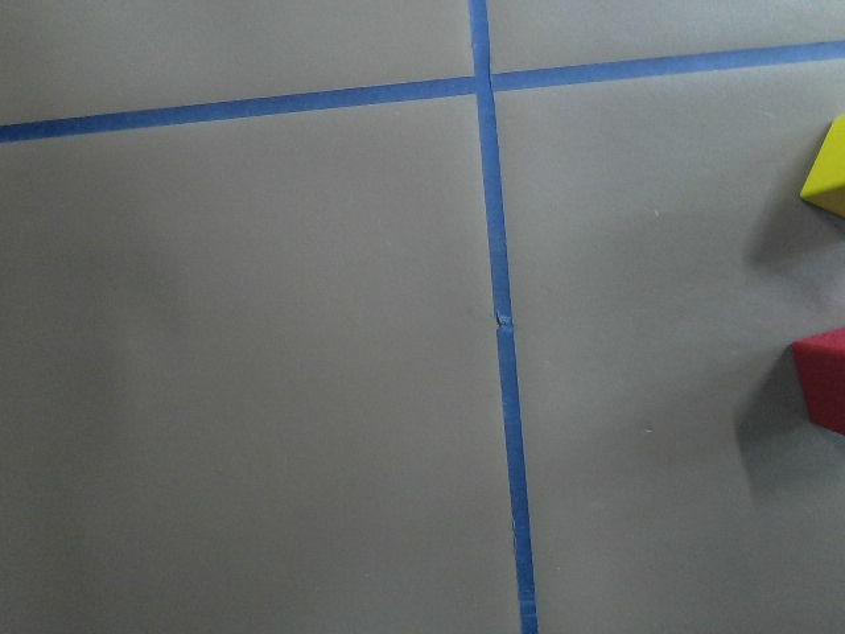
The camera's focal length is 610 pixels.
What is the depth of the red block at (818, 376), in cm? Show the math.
Actual size ≈ 5.0 cm
Edge pixels: (818, 334), (818, 424)
Apparent size = 424 - 334 = 90 px
Distance from the camera = focal length * actual size / apparent size = 610 * 5.0 / 90 = 33.9 cm
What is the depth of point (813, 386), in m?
0.33
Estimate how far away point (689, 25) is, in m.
0.34
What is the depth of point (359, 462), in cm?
35.7
